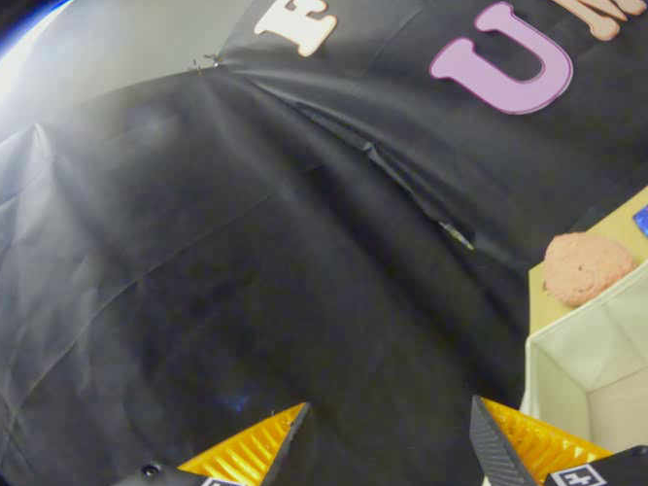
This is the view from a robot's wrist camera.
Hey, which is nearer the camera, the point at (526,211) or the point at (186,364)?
point at (186,364)

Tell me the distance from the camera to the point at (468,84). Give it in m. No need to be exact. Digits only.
0.67

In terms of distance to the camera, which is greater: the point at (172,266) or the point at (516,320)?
point at (516,320)

